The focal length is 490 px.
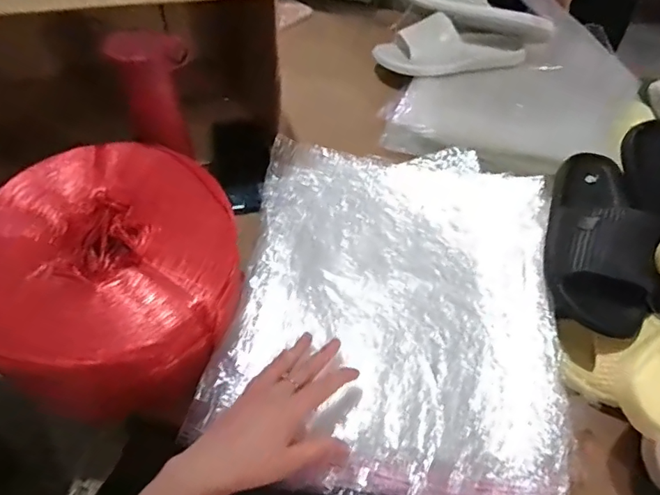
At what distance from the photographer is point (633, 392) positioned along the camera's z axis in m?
0.428

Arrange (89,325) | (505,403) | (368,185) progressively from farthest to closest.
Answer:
1. (368,185)
2. (505,403)
3. (89,325)

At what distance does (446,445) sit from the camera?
47.0cm

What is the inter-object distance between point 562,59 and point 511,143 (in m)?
0.212

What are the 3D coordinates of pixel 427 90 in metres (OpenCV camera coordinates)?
(0.169, -0.269, 0.853)

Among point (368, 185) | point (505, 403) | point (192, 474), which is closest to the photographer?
point (192, 474)

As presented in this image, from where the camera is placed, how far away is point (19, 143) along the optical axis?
0.920 metres

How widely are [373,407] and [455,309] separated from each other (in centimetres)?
15.4

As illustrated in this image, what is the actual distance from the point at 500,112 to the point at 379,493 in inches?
26.16

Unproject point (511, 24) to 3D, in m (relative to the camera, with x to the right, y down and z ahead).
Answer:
(0.342, -0.419, 0.927)

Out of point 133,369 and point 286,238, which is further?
point 286,238

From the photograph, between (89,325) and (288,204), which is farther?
(288,204)

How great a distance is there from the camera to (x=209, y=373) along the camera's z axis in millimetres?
501

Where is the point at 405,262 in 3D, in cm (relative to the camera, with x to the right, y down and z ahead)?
(9.5, 1.9, 60.5)

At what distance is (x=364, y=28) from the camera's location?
1062mm

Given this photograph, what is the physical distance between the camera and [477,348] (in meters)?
0.530

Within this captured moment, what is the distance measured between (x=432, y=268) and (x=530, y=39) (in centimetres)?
60.4

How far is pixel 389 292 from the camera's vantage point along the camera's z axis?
0.579 meters

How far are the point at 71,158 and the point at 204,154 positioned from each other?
24.7 cm

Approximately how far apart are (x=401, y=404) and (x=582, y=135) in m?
0.598

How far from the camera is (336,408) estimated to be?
0.489 metres

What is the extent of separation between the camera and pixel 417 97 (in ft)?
2.796

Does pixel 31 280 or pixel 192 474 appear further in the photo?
pixel 31 280
